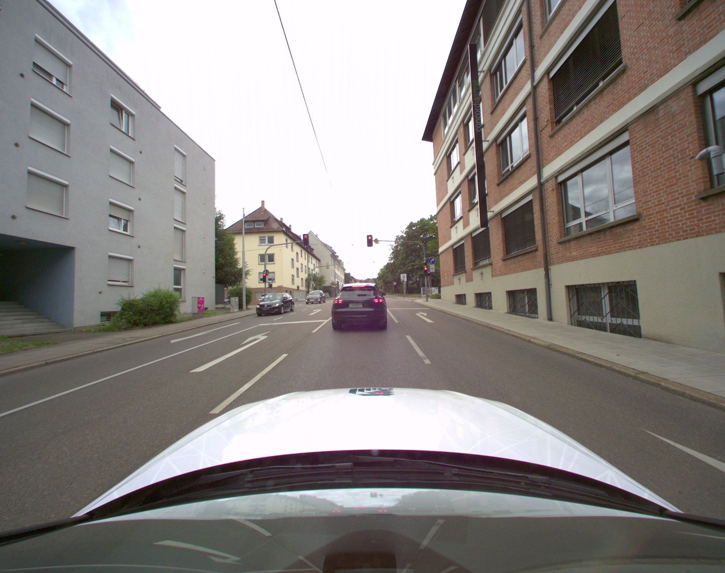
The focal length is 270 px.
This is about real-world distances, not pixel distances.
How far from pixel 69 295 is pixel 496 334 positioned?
57.6 feet

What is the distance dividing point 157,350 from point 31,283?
9972mm

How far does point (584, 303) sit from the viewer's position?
27.7ft

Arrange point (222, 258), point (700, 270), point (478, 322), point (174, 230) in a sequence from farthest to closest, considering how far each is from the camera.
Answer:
point (222, 258)
point (174, 230)
point (478, 322)
point (700, 270)

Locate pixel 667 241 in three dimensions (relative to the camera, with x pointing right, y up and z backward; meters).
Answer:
(6.50, 0.93, -5.88)

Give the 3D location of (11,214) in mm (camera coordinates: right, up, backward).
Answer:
(-13014, 2537, -9904)

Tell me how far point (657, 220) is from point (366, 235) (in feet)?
63.8

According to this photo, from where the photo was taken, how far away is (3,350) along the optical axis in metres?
8.12

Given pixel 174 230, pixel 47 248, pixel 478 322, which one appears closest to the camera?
pixel 478 322

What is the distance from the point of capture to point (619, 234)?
698cm

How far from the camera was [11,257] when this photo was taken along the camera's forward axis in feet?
39.6

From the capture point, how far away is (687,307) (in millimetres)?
5537

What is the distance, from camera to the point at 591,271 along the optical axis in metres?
7.87

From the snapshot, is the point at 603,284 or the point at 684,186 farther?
the point at 603,284

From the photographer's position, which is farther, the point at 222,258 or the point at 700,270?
the point at 222,258

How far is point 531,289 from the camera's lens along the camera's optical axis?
1110 centimetres

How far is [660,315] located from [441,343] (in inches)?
188

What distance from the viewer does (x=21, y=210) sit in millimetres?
10191

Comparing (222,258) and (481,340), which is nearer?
(481,340)

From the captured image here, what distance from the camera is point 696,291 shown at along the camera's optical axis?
5.37 meters

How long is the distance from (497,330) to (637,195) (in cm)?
488

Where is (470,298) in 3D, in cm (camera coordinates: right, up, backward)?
(664, -83, -1743)

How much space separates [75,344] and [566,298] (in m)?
16.3
